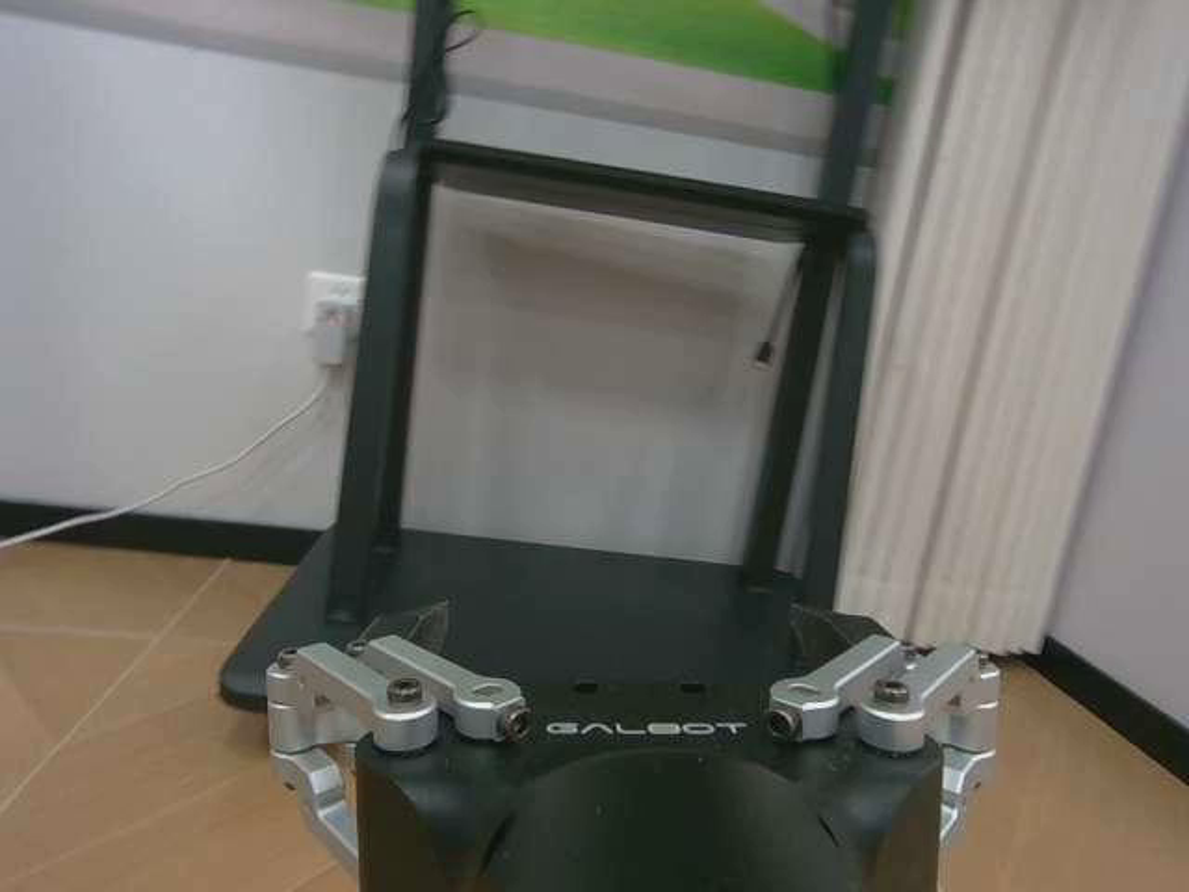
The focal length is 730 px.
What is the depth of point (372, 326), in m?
0.759
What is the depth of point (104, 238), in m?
0.952
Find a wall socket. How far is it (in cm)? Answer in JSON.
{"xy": [331, 292], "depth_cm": 99.3}
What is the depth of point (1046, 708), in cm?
100.7
